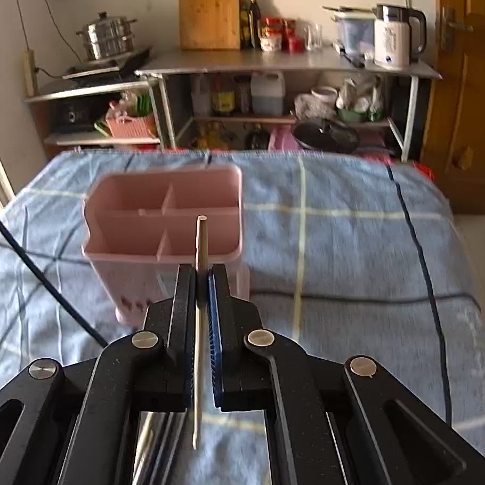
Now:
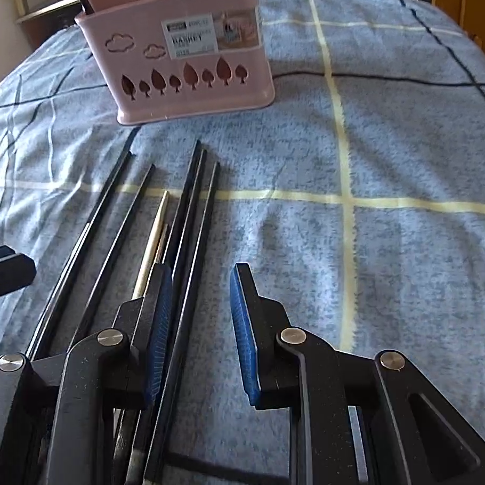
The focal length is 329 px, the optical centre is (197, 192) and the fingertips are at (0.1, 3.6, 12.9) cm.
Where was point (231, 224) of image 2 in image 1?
[196, 440]
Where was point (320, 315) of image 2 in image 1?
out of view
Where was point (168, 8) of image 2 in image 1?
[161, 266]
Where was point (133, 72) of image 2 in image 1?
[131, 295]
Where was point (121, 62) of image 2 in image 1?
[121, 288]
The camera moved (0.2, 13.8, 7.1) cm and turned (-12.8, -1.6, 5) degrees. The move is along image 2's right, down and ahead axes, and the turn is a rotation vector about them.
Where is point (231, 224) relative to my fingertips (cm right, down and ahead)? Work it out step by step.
Match in image 1: (196, 440)
Lens distortion: too large to triangulate
Estimated depth ~ 19.3 cm
Right of the camera = (x - centre x) * depth / focal length = (231 - 197) * 19.3 / 329 = 2.0 cm
Down from the camera = (y - centre y) * depth / focal length = (224 - 192) * 19.3 / 329 = 1.9 cm
From the fingertips = (right, down, depth) - fingertips = (2.0, 1.9, 19.3) - (0.1, 3.6, 12.9) = (1.9, -1.7, 6.4) cm
Between the fingers? no
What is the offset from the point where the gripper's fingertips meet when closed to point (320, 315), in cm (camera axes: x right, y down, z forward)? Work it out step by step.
Match in image 1: out of view, so can't triangulate
Estimated depth ~ 14.4 cm
Right of the camera ~ 5.9 cm
Down from the camera ~ 6.0 cm
From the fingertips = (right, down, depth) - fingertips = (5.9, 6.0, 14.4) - (0.1, 3.6, 12.9) = (5.8, 2.4, 1.5) cm
Between the fingers? no
